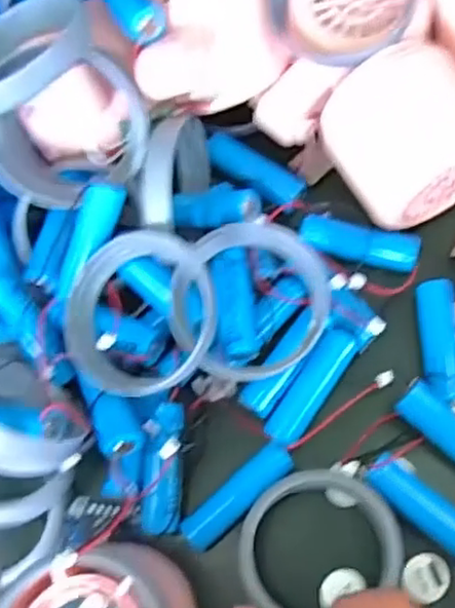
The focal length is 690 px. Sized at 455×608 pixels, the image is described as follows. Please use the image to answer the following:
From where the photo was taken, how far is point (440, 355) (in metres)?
0.266

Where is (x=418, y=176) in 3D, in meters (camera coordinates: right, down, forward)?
(0.074, -0.050, 0.265)

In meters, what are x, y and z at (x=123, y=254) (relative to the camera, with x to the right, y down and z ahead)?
(-0.040, -0.019, 0.267)

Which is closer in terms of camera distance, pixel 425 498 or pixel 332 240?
pixel 425 498

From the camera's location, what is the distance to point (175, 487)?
262mm

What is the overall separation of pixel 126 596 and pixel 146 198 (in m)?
0.138

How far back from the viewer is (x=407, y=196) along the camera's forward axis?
26.7 cm

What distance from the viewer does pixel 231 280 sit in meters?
0.267

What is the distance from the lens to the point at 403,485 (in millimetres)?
255

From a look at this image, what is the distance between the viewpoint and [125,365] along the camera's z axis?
10.17 inches

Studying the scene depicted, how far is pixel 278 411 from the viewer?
0.267 m

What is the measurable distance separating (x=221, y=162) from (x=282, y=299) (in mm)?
71

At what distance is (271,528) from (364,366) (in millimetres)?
76

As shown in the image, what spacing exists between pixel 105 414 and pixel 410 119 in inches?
6.30

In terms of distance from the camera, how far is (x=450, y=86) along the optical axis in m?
0.262

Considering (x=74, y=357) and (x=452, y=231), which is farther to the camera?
(x=452, y=231)

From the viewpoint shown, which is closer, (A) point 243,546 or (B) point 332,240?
(A) point 243,546

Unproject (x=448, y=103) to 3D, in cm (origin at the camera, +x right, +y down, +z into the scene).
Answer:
(8.4, -7.6, 26.1)

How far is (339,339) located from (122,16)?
14.6 centimetres

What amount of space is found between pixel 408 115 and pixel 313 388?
0.112 m

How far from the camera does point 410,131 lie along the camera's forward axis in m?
0.264
